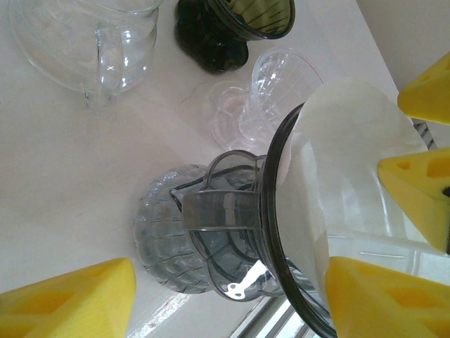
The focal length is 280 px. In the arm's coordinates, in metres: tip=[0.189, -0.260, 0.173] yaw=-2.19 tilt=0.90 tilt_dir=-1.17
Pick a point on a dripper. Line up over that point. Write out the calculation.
Dripper: pixel (211, 217)
Spot straight below the gripper: (121, 259)
Gap right in the image ~ -0.003 m
Gap up in the image ~ 0.018 m
Image right, in the arm's axes = (cos(yaw), sin(yaw)) = (cos(-2.19), sin(-2.19)) = (-0.580, -0.814)
Image up, in the arm's axes = (-sin(yaw), cos(yaw)) = (0.814, -0.580)
Move = gap right * image right + gap up * image up = -0.003 * (-0.580, -0.814) + 0.018 * (0.814, -0.580) = (0.016, -0.008) m
Target = tip + move = (0.189, -0.260) + (0.016, -0.008) = (0.205, -0.268) m
Distance to move = sqrt(0.016**2 + (-0.008)**2) = 0.018 m
Lined up before the move (within 0.02 m)? 0.018 < 0.02, so yes
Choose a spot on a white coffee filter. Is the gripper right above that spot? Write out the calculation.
White coffee filter: pixel (345, 162)
Spot straight below the gripper: (121, 259)
Gap right in the image ~ 0.065 m
Gap up in the image ~ 0.047 m
Image right, in the arm's axes = (cos(yaw), sin(yaw)) = (cos(-2.19), sin(-2.19)) = (-0.580, -0.814)
Image up, in the arm's axes = (-sin(yaw), cos(yaw)) = (0.814, -0.580)
Move = gap right * image right + gap up * image up = 0.065 * (-0.580, -0.814) + 0.047 * (0.814, -0.580) = (0.001, -0.080) m
Target = tip + move = (0.189, -0.260) + (0.001, -0.080) = (0.190, -0.340) m
Distance to move = sqrt(0.001**2 + (-0.080)**2) = 0.080 m
Lined up (within 0.02 m)? 0.080 >= 0.02, so no
